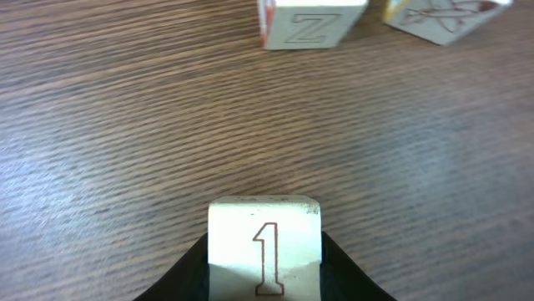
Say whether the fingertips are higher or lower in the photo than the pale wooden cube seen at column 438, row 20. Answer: Lower
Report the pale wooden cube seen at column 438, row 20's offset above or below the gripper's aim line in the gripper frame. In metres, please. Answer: Up 0.072 metres
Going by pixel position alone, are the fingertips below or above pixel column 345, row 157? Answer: Below
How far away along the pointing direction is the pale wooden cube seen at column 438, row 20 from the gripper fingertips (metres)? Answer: 0.050 metres
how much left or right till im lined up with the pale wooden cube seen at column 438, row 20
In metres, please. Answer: Right 0.070 metres
